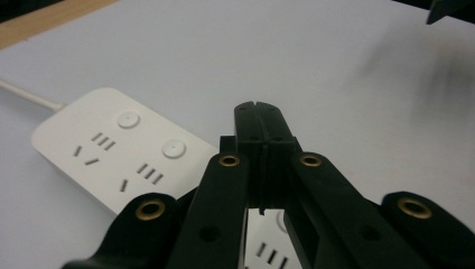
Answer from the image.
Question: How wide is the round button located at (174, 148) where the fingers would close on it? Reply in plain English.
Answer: The width of the round button located at (174, 148) is 1.5 centimeters.

